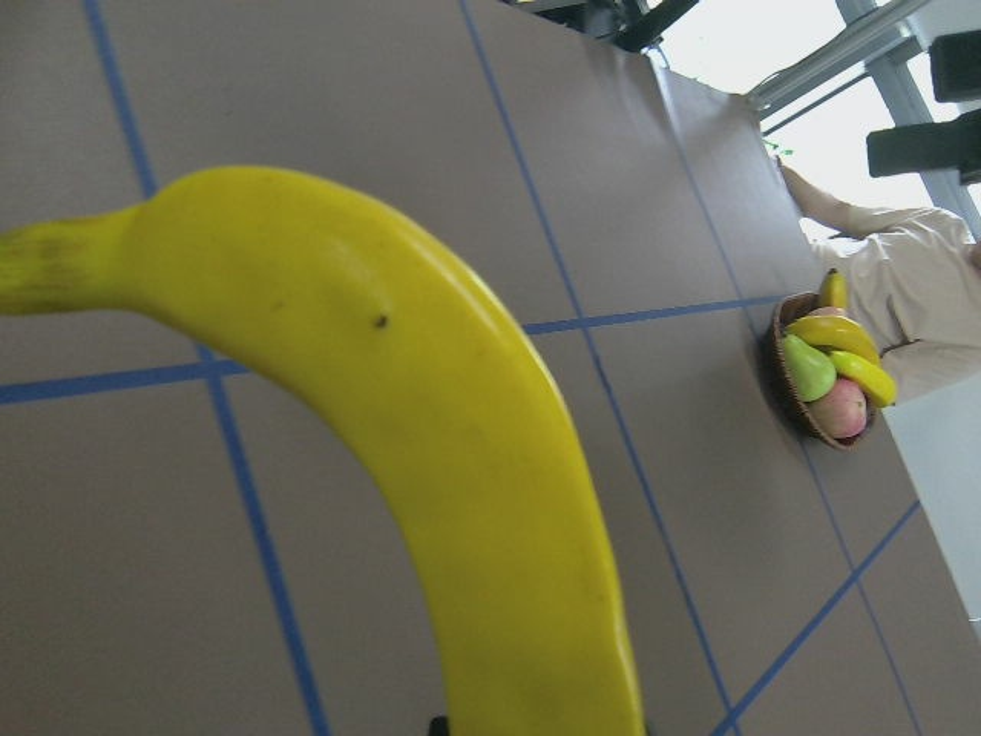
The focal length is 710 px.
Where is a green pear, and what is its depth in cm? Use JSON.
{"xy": [813, 368], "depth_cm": 92.9}
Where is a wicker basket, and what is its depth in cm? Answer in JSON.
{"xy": [799, 305], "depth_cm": 105.2}
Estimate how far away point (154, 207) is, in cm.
13.9
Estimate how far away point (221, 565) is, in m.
0.395
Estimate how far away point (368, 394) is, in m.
0.123
